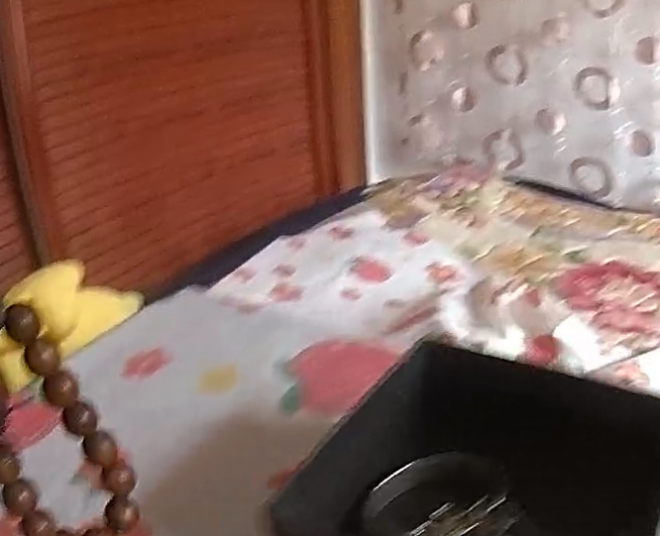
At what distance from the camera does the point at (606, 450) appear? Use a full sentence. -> By my estimate, the point at (606, 450) is 0.24 m from the camera.
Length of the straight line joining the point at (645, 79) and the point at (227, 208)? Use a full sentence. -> The point at (227, 208) lies at a distance from the point at (645, 79) of about 1.40 m.
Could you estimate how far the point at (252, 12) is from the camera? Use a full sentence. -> The estimated depth of the point at (252, 12) from the camera is 1.16 m.
